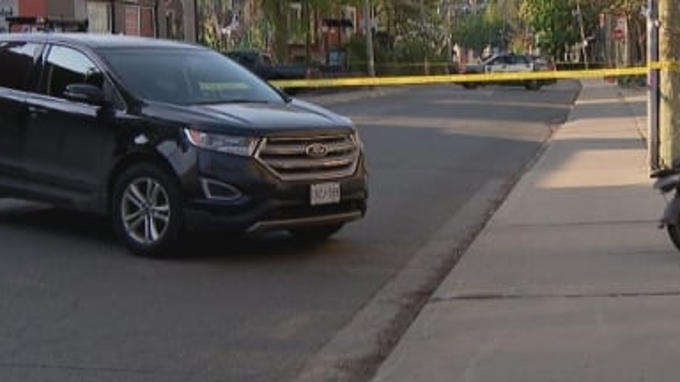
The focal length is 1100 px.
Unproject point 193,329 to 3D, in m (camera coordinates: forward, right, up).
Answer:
(6.92, -0.89, -0.85)

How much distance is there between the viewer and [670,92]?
42.4 feet

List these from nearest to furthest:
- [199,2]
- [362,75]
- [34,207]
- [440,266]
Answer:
1. [440,266]
2. [34,207]
3. [199,2]
4. [362,75]

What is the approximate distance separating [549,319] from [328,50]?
227 feet

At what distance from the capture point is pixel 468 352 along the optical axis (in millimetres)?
6081

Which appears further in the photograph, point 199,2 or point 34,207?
point 199,2

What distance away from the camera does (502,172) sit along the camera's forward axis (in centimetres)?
1582

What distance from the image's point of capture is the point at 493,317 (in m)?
6.84

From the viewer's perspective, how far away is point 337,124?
9.24 m

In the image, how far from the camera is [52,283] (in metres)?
8.24

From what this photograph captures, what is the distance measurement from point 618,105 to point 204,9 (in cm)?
2384

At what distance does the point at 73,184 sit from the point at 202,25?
42.0 metres

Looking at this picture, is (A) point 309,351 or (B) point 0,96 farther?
(B) point 0,96

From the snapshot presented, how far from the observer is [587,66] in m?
72.6

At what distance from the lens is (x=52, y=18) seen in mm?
33651

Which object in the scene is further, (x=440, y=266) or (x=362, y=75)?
(x=362, y=75)

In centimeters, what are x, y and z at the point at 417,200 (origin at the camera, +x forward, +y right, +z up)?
(1269, 89, -11)

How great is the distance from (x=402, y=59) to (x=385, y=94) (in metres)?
24.7

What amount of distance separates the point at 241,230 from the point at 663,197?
5150 mm

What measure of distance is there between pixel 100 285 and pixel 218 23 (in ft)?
146

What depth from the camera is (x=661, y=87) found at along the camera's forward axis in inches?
525

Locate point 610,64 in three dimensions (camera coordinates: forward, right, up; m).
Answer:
(77.48, 19.40, 9.08)

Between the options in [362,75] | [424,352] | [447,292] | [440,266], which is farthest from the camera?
[362,75]
